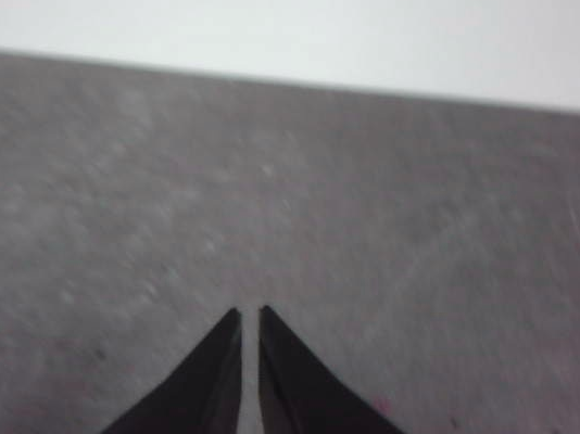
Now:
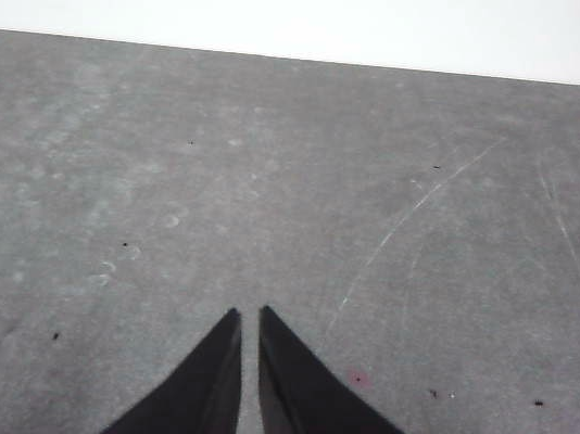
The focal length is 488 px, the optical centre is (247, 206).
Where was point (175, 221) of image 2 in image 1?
[211, 247]
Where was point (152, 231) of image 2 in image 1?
[189, 256]
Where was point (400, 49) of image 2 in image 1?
[432, 76]
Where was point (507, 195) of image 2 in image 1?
[536, 228]
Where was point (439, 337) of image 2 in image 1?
[462, 370]
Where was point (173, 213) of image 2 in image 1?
[209, 239]
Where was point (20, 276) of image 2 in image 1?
[69, 297]
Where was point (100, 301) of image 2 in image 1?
[141, 322]
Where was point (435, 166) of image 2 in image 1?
[463, 196]
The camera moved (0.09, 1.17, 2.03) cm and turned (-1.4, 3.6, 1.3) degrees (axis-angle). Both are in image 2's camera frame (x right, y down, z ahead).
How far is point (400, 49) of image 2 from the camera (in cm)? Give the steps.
Match in image 1: (432, 76)
Lens distortion: small
With the camera's turn undone = (432, 76) rotated by (1.4, -3.6, -1.3) degrees = (396, 62)
Disparity in y = 62 - 49 = 13 px
Pixels from centre = 62 - 206 = -144 px
Depth = (focal length × move down - pixels from centre × move ahead) / disparity = (488 × 1.17 - (-144) × 2.03) / 13 = (570.96 - (-292.32)) / 13 = 863.28 / 13 = 66.4 cm
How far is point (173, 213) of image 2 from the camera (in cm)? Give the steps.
Match in image 1: (209, 239)
Lens distortion: small
With the camera's turn undone = (209, 239) rotated by (1.4, -3.6, -1.3) degrees = (179, 228)
Disparity in y = 228 - 213 = 15 px
Pixels from centre = 228 - 206 = 22 px
Depth = (focal length × move down - pixels from centre × move ahead) / disparity = (488 × 1.17 - 22 × 2.03) / 15 = (570.96 - 44.66) / 15 = 526.3 / 15 = 35.1 cm
